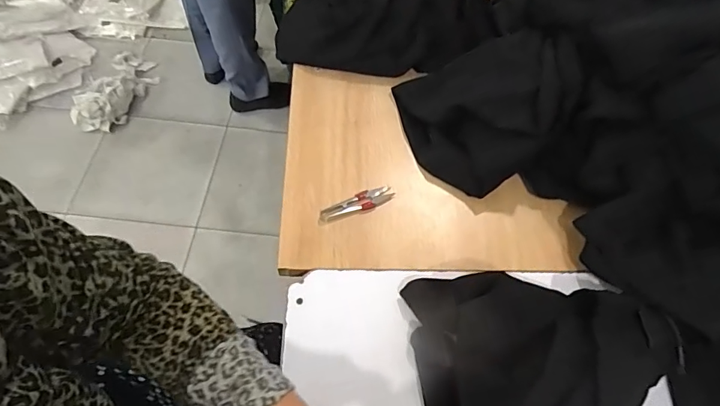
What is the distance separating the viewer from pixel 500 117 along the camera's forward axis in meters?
0.608

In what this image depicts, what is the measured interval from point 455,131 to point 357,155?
0.139m

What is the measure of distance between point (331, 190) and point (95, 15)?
156.6 centimetres

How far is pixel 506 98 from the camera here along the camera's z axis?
1.986ft

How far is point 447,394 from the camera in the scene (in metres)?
0.474

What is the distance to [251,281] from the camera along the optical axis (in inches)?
50.50

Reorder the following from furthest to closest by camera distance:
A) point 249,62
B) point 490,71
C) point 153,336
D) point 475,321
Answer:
point 249,62 → point 490,71 → point 475,321 → point 153,336

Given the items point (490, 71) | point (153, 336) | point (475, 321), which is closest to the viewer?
point (153, 336)

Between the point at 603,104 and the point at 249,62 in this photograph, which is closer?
the point at 603,104

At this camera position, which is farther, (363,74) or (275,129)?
(275,129)

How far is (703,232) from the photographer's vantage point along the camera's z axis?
519mm

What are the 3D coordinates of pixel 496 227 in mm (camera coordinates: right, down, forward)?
(179, 33, 602)

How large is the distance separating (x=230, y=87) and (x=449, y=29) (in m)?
0.984

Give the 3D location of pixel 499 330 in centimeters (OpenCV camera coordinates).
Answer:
(14.7, 13.3, 48.1)

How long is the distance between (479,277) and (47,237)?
399 mm

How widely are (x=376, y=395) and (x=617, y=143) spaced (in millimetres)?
405

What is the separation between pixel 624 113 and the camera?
537 millimetres

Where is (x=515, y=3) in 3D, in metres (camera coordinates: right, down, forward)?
(0.255, -0.328, 0.754)

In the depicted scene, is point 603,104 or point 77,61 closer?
point 603,104

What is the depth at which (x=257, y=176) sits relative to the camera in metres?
1.462

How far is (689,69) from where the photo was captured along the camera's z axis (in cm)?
48.6

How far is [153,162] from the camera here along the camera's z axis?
4.867 feet

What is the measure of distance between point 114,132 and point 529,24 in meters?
1.354
